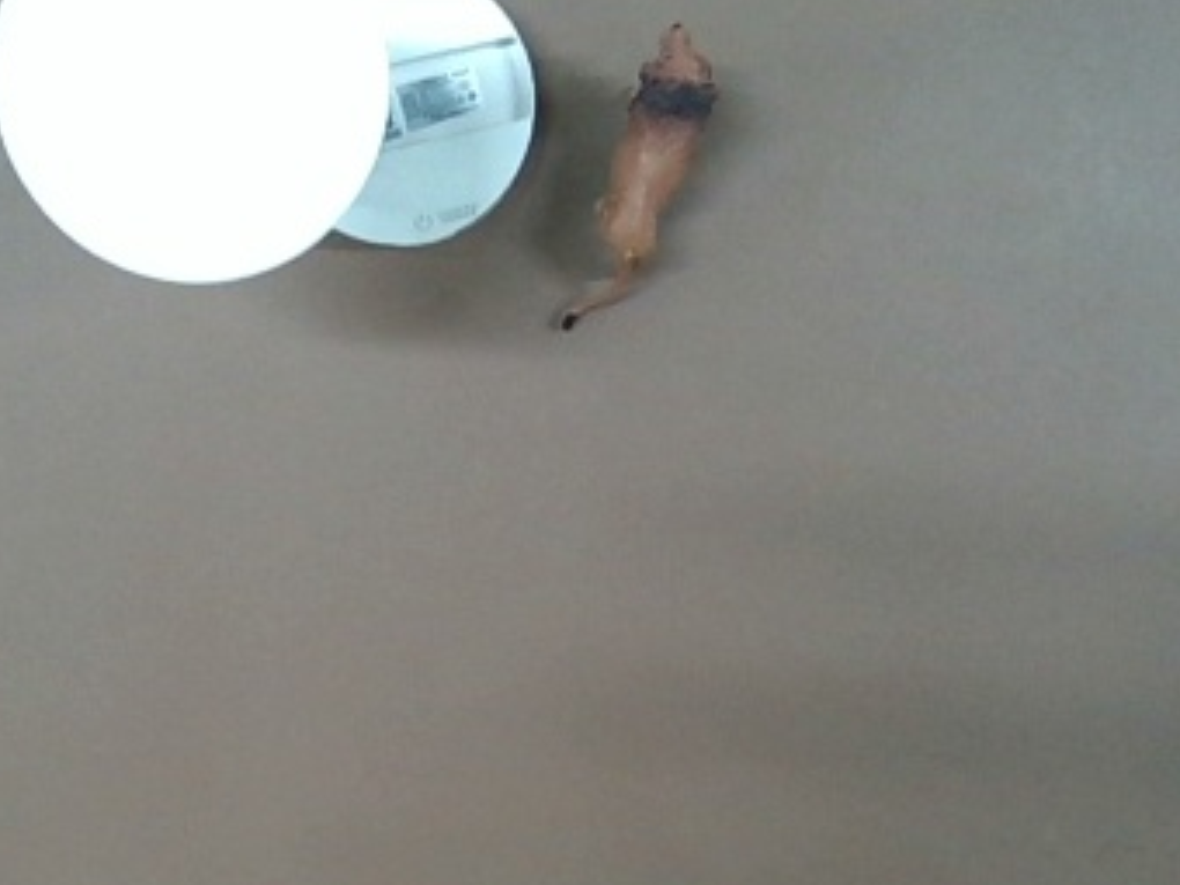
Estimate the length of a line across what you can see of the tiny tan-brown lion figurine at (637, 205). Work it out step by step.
True span: about 12.4 cm
Opposite edges: (605, 302), (692, 42)
Span in pixels = sqrt((692 - 605)^2 + (302 - 42)^2) = 274 px
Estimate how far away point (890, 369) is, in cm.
62.2
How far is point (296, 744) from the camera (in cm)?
67.4
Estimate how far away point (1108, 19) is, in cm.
58.5
